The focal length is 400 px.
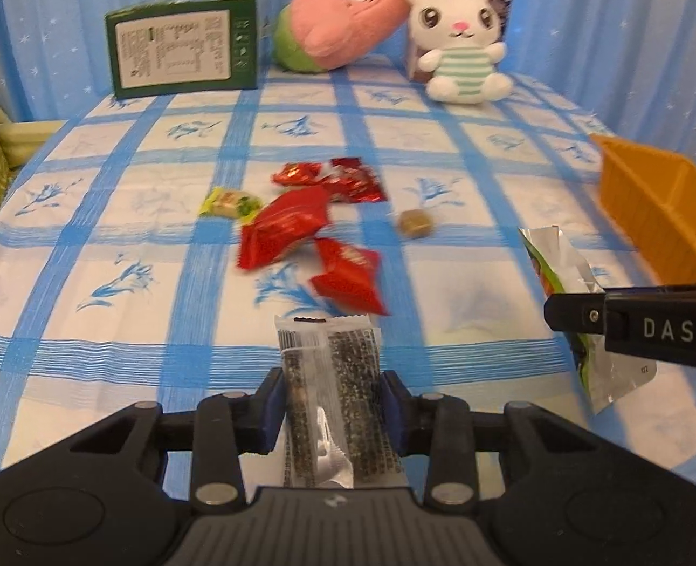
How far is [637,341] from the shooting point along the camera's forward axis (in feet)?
0.359

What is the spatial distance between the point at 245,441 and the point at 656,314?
0.421 feet

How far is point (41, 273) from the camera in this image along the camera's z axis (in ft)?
0.775

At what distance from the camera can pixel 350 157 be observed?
347 millimetres

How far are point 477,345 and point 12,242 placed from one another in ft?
1.213

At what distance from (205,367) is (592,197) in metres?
0.417

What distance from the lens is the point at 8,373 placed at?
17.9 centimetres

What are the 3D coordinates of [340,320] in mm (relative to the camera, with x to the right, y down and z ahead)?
(-3, 16, 169)

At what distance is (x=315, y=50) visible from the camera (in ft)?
1.551

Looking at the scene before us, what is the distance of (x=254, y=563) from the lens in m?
0.045

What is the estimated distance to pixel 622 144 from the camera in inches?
13.78

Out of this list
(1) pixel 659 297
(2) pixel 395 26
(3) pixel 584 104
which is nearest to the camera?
(1) pixel 659 297

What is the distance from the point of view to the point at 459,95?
1.584 feet

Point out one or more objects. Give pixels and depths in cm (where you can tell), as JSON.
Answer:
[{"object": "yellow-green sweet", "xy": [230, 203], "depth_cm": 29.2}, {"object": "green box", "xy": [184, 50], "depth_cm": 42.8}, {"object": "orange tray", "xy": [669, 204]}, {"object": "small brown cube sweet", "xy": [414, 222], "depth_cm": 29.9}, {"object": "white rabbit plush", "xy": [462, 42], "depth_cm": 44.6}]

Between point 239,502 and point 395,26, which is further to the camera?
point 395,26

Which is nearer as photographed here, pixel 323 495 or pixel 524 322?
pixel 323 495

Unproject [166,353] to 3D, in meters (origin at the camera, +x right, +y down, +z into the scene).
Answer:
(-0.102, 0.040, 0.210)

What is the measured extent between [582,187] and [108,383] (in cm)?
47.6
